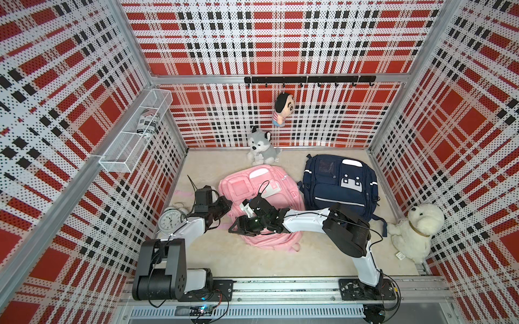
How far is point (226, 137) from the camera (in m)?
1.240
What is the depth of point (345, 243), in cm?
49.6
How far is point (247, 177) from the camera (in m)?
1.009
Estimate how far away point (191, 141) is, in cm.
123.9
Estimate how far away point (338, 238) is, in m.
0.497
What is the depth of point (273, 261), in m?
0.827
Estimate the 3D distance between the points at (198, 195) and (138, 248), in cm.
40.8
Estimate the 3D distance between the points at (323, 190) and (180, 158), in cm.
89.0
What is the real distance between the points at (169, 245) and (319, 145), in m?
1.039
